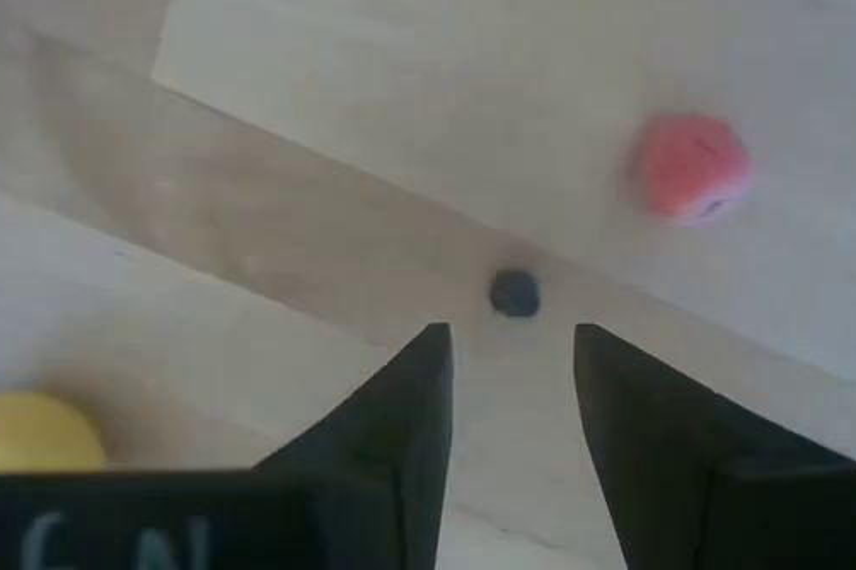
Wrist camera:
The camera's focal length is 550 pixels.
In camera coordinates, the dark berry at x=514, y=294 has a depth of 6.7 inches.
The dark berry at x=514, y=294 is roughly 0.6 inches across.
